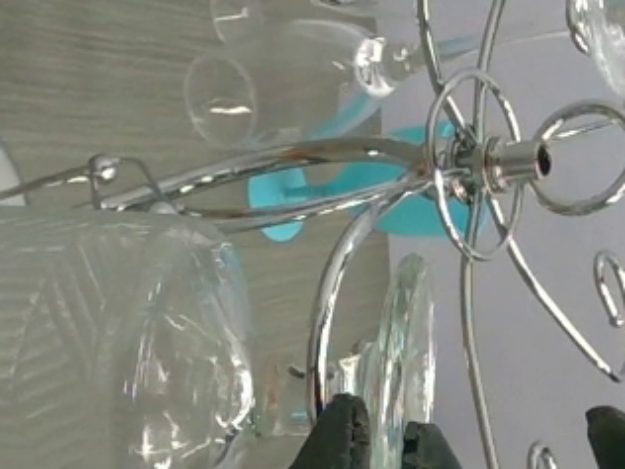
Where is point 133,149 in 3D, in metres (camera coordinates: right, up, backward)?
(-0.114, 0.054, -0.583)

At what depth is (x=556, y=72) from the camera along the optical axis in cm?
78.7

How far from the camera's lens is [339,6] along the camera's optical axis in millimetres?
783

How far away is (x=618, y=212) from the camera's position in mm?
760

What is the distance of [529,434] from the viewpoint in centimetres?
82.2

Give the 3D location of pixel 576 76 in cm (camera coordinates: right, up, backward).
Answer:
(24.2, 14.4, -77.6)

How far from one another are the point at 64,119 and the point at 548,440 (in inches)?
21.22

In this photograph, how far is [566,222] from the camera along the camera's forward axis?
78.7cm

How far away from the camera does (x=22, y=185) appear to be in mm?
511

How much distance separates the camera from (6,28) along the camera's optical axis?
0.51m

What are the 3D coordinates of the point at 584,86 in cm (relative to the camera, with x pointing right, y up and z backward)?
(24.9, 13.5, -77.2)

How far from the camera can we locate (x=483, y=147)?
25.1 centimetres

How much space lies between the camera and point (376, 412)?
137 mm
